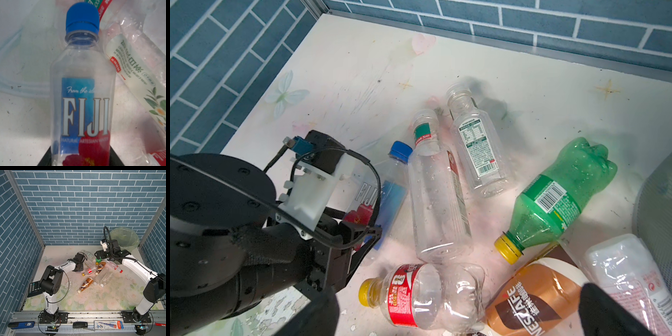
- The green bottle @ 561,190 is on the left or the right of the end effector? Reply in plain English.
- Right, I think.
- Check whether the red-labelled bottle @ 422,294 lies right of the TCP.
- no
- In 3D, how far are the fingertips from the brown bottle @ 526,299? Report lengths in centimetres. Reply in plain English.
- The gap is 17.7 cm.
